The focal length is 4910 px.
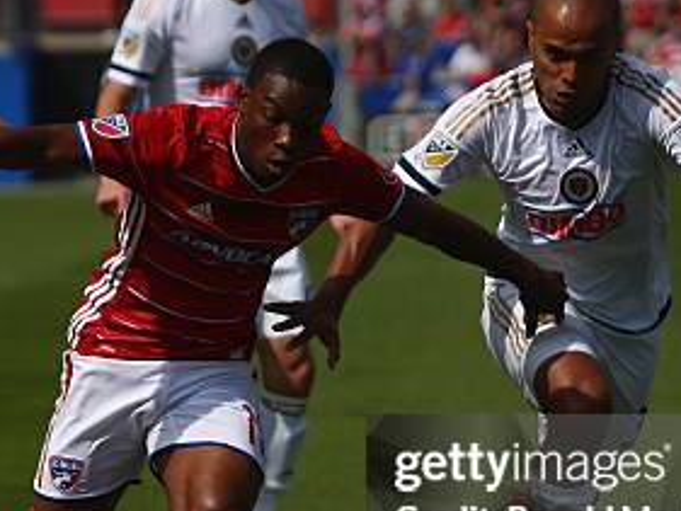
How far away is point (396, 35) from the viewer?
69022 mm

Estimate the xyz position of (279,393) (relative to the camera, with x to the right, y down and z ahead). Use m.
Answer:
(-0.23, 0.53, 18.82)

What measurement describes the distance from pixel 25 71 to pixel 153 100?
47.8m

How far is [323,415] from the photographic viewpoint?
2629cm

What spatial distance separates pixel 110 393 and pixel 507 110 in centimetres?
173

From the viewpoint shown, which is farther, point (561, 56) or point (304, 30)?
point (304, 30)

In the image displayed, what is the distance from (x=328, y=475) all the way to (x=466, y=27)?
151 ft

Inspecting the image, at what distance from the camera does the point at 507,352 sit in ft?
49.3

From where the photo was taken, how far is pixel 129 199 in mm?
13463

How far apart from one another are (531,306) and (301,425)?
528 centimetres

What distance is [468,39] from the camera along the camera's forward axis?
66.9m

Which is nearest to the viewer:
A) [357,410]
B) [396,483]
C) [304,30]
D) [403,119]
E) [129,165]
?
[129,165]

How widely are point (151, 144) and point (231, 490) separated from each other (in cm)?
94

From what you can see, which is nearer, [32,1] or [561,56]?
[561,56]

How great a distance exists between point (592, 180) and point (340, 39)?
5560cm

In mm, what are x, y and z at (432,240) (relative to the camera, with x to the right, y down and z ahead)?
(255, -40, 13628)

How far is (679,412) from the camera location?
25.2m

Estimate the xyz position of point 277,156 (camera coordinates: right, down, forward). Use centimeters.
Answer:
(-16, -26, 1270)

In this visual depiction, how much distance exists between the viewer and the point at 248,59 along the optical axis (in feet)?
61.6

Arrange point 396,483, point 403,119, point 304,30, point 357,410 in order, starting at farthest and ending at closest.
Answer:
point 403,119
point 357,410
point 304,30
point 396,483

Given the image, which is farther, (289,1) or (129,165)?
(289,1)

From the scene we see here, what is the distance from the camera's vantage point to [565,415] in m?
14.2

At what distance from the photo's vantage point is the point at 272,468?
18.9 meters
